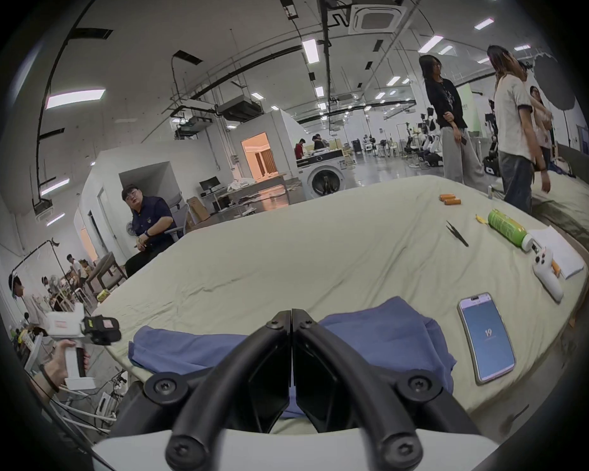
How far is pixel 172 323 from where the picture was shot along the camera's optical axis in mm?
399

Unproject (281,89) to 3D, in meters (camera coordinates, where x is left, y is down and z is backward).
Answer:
(0.661, -7.275, -7.044)

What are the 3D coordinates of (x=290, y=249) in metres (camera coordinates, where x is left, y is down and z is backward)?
(0.015, 0.046, -0.608)

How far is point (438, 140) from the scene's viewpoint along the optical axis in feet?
10.370

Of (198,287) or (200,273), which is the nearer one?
(198,287)

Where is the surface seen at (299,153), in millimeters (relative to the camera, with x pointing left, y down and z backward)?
(-199, -3195, -6555)

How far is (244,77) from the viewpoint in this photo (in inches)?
216.66

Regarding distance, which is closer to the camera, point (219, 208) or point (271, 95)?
point (219, 208)

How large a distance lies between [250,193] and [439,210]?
2178 millimetres

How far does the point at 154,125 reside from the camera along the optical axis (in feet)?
17.178

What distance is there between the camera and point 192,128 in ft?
16.735

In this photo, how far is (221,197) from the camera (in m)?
5.864

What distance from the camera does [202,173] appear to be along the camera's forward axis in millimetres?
5919

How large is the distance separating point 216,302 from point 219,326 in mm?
101

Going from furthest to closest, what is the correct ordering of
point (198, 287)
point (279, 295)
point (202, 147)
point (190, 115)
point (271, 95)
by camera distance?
point (271, 95)
point (202, 147)
point (190, 115)
point (198, 287)
point (279, 295)

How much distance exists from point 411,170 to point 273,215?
4.438 metres

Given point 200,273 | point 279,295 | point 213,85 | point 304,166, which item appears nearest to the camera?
point 279,295

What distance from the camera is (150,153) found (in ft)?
12.759

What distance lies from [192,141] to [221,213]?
3.083 metres

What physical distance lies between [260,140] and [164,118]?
436.7cm

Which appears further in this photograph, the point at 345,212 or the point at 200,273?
the point at 345,212

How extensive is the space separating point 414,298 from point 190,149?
23.962 ft

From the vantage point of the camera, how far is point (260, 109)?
579.5cm
